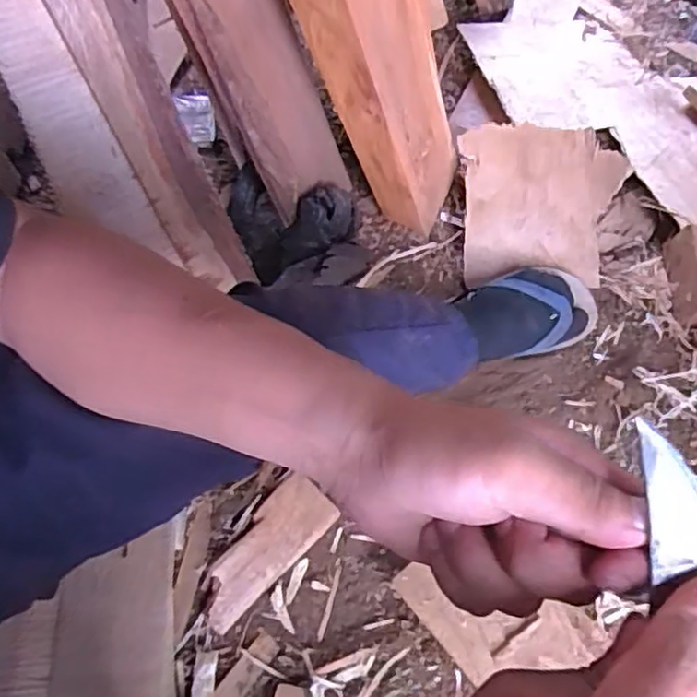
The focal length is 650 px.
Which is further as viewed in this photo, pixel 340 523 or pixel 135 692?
pixel 340 523

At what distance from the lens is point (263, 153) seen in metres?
0.699

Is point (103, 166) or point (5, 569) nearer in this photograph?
point (5, 569)

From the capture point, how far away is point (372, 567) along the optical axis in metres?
0.698

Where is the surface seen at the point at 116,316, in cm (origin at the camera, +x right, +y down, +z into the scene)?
(-10.3, -1.5, 29.5)

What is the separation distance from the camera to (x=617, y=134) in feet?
2.932

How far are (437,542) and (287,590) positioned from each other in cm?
47.1

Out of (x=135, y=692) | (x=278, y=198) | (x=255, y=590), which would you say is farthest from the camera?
(x=278, y=198)

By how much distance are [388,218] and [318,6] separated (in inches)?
12.84

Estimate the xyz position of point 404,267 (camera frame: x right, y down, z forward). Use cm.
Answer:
(7.4, -10.6, 84.0)

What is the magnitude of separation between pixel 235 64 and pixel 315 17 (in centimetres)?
9.9

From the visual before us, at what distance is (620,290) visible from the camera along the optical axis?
2.621 feet

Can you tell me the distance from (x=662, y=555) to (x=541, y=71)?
0.895 m

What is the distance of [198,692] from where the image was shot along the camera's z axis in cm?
61.2

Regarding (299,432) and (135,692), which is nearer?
(299,432)

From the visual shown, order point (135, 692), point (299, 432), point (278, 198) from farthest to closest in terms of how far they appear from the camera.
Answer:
point (278, 198) > point (135, 692) > point (299, 432)

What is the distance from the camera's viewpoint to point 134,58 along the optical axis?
515mm

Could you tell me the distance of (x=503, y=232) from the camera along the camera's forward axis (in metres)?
0.809

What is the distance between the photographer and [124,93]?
52.5 cm

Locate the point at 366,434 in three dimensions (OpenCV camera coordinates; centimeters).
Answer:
(0.7, 3.2, 24.0)

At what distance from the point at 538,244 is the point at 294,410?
616 millimetres

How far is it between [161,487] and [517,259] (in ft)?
1.878

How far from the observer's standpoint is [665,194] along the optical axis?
0.826m
